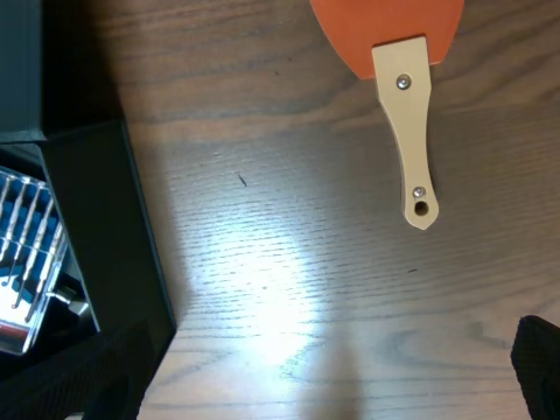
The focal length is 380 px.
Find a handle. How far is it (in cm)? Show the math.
Location: (399, 57)
Endpoints: (398, 42), (422, 228)
Size in pixels = √((422 - 398)² + (228 - 42)²) = 188 px
Actual size ≈ 12.6 cm
Distance from the camera = focal length × actual size / size in pixels = 380 × 12.6 / 188 = 25.5 cm
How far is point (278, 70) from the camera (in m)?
0.25
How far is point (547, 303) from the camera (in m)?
0.32
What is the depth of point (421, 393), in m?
0.35
